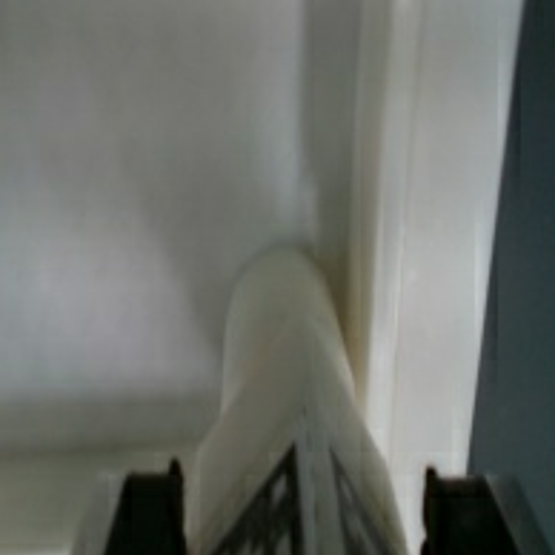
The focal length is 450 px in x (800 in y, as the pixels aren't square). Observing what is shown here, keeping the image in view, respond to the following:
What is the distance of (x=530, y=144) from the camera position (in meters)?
0.13

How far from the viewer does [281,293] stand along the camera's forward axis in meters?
0.09

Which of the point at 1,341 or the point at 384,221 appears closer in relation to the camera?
the point at 384,221

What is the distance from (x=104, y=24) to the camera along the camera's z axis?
0.366ft

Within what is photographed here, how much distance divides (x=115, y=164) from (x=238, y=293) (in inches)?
1.50

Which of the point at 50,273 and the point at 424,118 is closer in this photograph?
the point at 424,118

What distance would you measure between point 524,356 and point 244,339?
100mm

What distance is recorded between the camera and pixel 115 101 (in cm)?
11.6

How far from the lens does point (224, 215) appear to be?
0.12 m

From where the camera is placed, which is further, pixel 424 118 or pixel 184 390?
pixel 184 390

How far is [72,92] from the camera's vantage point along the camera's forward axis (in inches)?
4.51

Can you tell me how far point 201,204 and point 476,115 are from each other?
0.07m

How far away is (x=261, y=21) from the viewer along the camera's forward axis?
11.4 centimetres

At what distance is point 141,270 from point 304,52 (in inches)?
2.20

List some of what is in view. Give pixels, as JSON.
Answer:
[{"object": "leg", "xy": [287, 379]}]

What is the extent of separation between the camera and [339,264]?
130mm

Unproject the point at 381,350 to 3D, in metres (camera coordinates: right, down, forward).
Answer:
(0.025, 0.010, 0.108)

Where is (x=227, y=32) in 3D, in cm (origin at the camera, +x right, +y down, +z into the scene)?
(-1.3, -3.5, 11.4)
